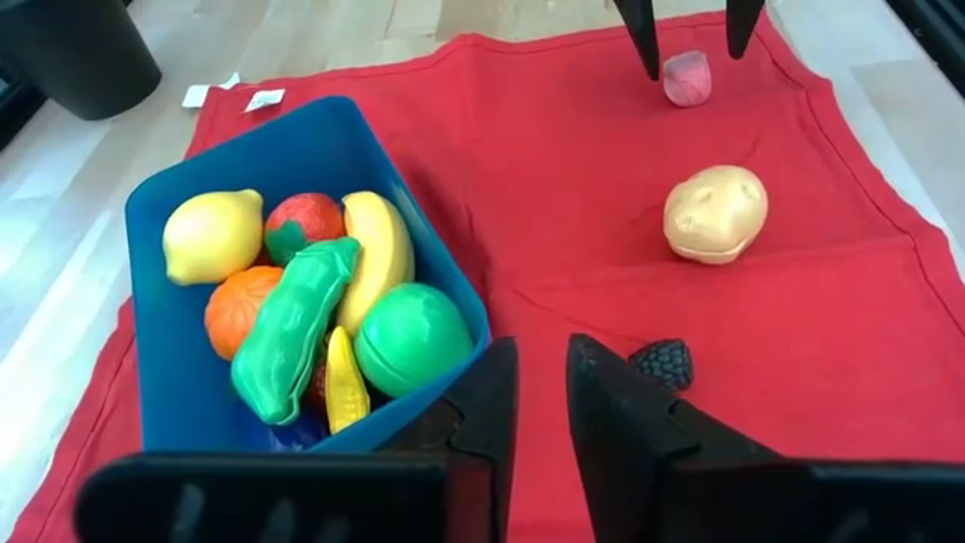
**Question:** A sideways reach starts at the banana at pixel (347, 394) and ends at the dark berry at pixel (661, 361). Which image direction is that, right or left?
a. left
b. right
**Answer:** b

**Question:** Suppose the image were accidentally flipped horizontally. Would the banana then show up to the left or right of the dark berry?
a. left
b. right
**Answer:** b

